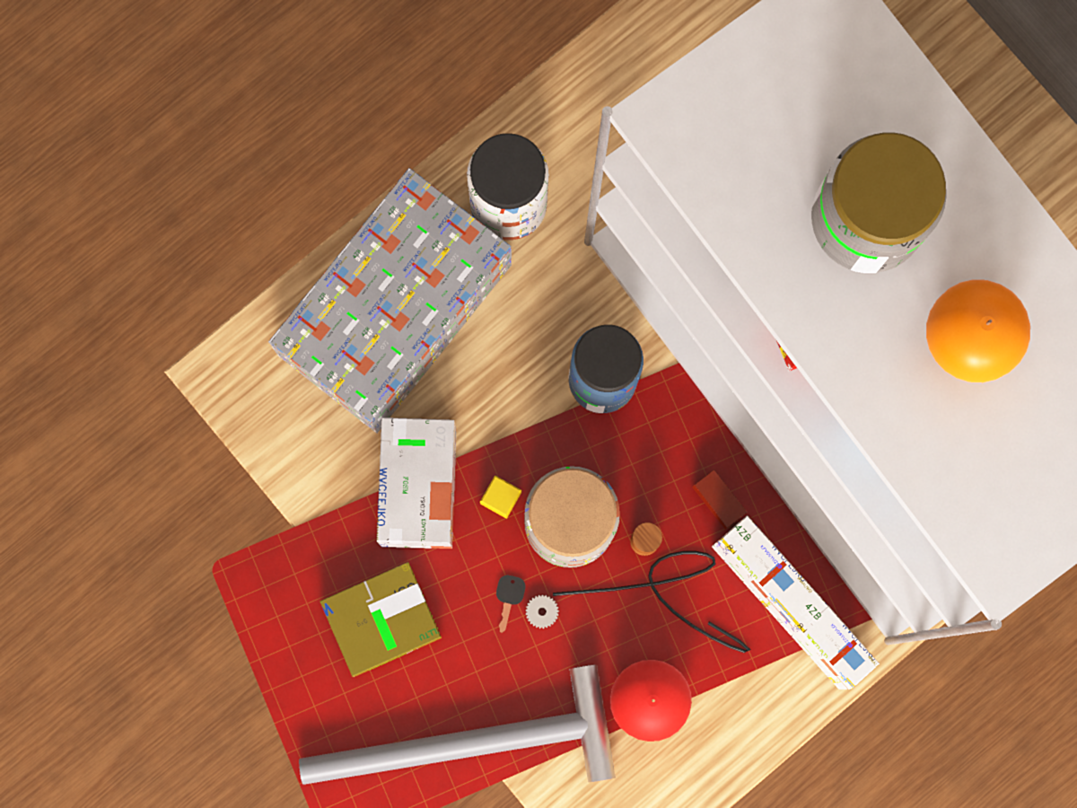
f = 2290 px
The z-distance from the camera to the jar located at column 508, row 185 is seven feet.
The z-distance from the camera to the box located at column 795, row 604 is seven feet.
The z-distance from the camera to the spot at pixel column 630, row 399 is seven feet.
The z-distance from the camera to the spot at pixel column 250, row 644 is seven feet.
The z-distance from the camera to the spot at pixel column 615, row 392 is seven feet.
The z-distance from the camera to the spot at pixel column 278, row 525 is ten feet.
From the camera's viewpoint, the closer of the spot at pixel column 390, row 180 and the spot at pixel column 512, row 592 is the spot at pixel column 512, row 592.
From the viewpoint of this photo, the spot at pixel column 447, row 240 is seven feet away.
